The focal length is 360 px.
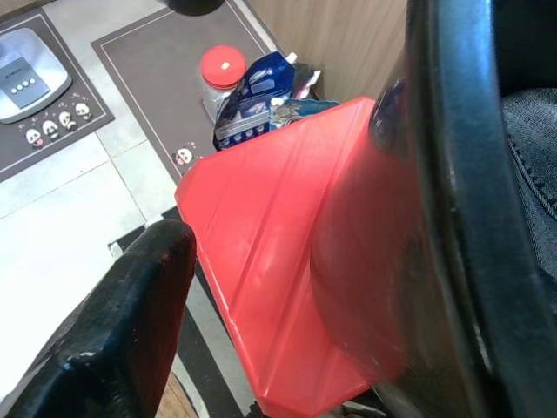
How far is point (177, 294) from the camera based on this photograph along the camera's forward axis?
80mm

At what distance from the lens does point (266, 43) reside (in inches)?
35.71

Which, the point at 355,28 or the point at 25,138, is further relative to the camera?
the point at 25,138

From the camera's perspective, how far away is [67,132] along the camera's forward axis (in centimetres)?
86.5

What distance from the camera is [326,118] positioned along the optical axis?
0.386m

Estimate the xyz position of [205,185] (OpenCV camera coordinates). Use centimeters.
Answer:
(-8.1, -2.5, 36.1)

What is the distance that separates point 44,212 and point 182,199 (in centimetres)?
66.0

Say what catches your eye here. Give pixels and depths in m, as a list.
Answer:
- dark brown mat (161, 79): 0.890 m
- grey scale (26, 73): 0.866 m
- red-lidded jar (221, 73): 0.826 m
- pale tiled floor (61, 218): 0.821 m

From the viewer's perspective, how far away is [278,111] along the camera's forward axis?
0.810 m

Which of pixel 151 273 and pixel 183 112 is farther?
pixel 183 112

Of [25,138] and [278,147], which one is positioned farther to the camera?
[25,138]

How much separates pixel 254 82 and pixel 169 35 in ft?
1.094

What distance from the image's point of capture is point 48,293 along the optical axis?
0.772 metres

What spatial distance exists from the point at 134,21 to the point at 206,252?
0.858 m

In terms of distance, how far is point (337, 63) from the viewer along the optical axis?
2.645 ft

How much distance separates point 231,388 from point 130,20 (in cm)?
94.4

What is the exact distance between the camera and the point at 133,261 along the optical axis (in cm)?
7.0

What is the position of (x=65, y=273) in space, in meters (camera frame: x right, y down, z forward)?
(-0.498, 0.144, 0.786)
